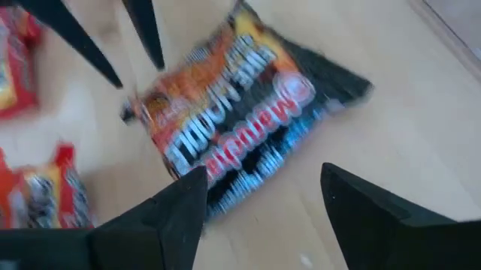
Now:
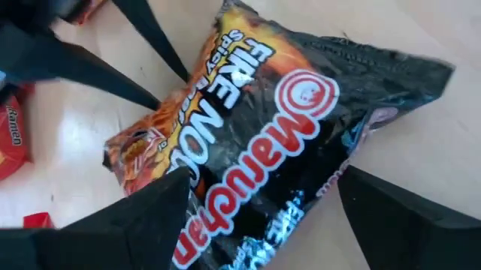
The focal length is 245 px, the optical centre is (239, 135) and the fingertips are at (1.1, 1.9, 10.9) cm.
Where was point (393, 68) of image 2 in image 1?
[343, 79]
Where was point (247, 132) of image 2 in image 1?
[255, 106]
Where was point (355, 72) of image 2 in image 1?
[323, 78]
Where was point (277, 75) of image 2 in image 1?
[279, 74]
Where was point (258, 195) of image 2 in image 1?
[259, 146]
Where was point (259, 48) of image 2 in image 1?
[267, 53]
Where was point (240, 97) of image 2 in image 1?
[253, 85]
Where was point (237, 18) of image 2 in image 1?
[248, 21]
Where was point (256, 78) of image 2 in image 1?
[265, 74]
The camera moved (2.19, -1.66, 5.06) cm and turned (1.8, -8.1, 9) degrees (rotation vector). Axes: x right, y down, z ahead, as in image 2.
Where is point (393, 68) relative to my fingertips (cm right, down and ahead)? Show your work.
In image 1: (343, 79)
Lens distortion: small
With the camera's turn undone = (343, 79) rotated by (-1.8, 8.1, -9) degrees = (375, 64)
Parallax in x = 375 − 393 = -18 px
Pixels from centre = 375 − 239 = 136 px
Depth = (focal length × move right − pixels from centre × move ahead) ÷ parallax = (245 × 2.19 − 136 × 5.06) ÷ (-18) = (536.55 − 688.16) ÷ (-18) = -151.61 ÷ (-18) = 8.4 cm
Right of the camera = (x − centre x) × depth ÷ focal length = (393 − 239) × 8.4 ÷ 245 = 5.3 cm
Down from the camera = (y − centre y) × depth ÷ focal length = (68 − 135) × 8.4 ÷ 245 = -2.3 cm
From the fingertips = (right, down, depth) − fingertips = (5.3, -2.3, 8.4) − (1.1, 1.9, 10.9) = (4.2, -4.2, -2.5) cm
Is that point where the fingertips would close? no
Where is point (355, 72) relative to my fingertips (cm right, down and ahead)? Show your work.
In image 1: (323, 78)
Lens distortion: small
With the camera's turn undone = (323, 78) rotated by (-1.8, 8.1, -9) degrees = (353, 67)
Parallax in y = 67 − 72 = -5 px, too small to triangulate
Depth ≈ 9.1 cm
Right of the camera = (x − centre x) × depth ÷ focal length = (355 − 239) × 9.1 ÷ 245 = 4.3 cm
Down from the camera = (y − centre y) × depth ÷ focal length = (72 − 135) × 9.1 ÷ 245 = -2.3 cm
From the fingertips = (right, down, depth) − fingertips = (4.3, -2.3, 9.1) − (1.1, 1.9, 10.9) = (3.2, -4.2, -1.8) cm
Is that point where the fingertips would close? no
